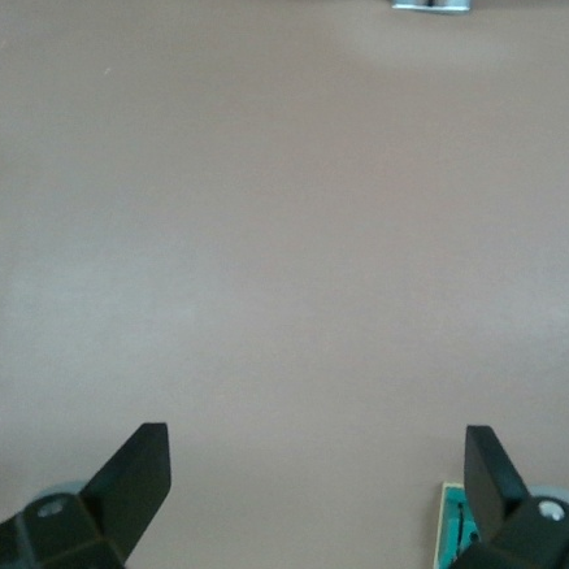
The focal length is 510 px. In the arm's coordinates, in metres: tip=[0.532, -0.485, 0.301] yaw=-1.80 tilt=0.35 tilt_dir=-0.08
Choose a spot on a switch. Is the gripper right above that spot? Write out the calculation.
Switch: at (454, 528)
Where the gripper would land: (357, 416)
Gap right in the image ≈ 0.077 m
Gap up in the image ≈ -0.086 m
Image right, in the arm's axes = (cos(yaw), sin(yaw)) = (cos(-1.80), sin(-1.80)) = (-0.227, -0.974)
Image up, in the arm's axes = (-sin(yaw), cos(yaw)) = (0.974, -0.227)
Move = gap right * image right + gap up * image up = 0.077 * (-0.227, -0.974) + (-0.086) * (0.974, -0.227) = (-0.101, -0.055) m
New position = tip + move = (0.532, -0.485) + (-0.101, -0.055) = (0.431, -0.540) m
Distance to move = sqrt((-0.101)^2 + (-0.055)^2) = 0.115 m
Lined up (within 0.02 m)? 0.115 >= 0.02, so no
